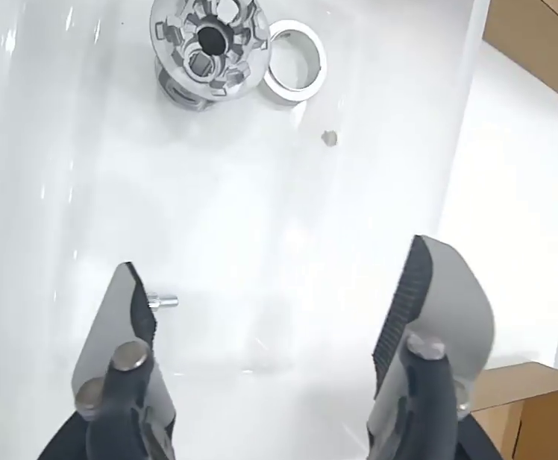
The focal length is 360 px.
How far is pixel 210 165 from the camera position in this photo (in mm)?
230

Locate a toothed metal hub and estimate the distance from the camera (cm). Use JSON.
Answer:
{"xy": [207, 43], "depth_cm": 16.8}

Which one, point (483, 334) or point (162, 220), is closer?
point (483, 334)

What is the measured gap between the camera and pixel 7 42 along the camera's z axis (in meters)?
0.179

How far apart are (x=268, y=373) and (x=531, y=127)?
1.137ft

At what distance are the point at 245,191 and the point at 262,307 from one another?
0.082m

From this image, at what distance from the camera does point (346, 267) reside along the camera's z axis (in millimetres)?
279

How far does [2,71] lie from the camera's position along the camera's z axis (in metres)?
0.180

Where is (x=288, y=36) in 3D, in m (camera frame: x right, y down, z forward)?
(0.004, -0.126, 0.237)

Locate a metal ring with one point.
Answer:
(298, 62)

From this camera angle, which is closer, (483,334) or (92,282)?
(483,334)

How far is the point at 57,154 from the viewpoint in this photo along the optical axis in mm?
196

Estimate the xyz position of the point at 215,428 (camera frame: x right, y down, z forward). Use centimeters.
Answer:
(-3.7, 11.4, 20.5)

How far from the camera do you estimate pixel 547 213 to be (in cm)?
38.2

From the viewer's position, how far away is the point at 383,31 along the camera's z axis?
0.262 m

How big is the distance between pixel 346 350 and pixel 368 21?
247 millimetres

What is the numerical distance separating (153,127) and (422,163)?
0.153 metres

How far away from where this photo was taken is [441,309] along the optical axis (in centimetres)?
8.6

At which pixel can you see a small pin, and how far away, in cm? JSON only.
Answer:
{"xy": [164, 298], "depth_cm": 22.7}

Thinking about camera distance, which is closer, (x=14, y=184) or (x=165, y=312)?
(x=14, y=184)
